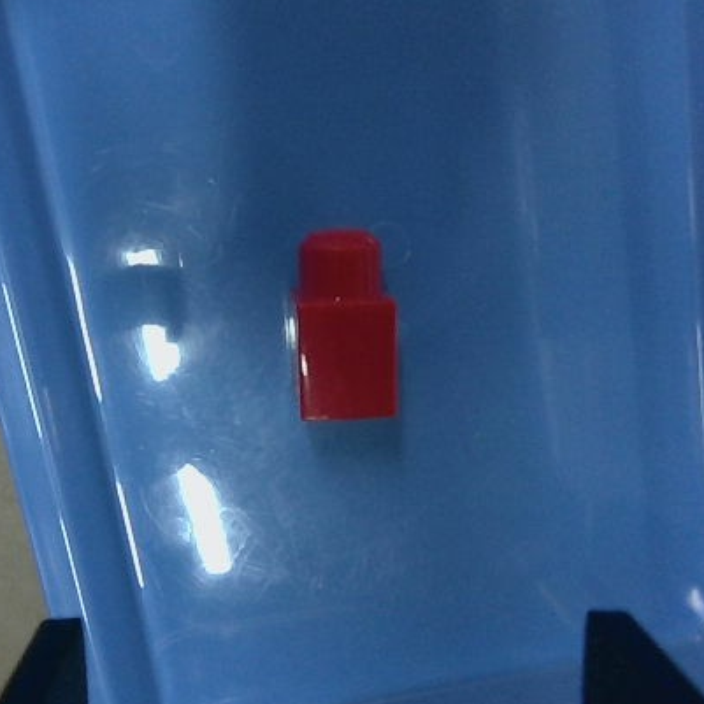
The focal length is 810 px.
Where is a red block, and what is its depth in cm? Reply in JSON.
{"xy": [344, 311], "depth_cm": 24.9}
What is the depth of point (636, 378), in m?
0.290
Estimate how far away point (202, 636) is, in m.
0.301
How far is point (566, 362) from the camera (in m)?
0.287
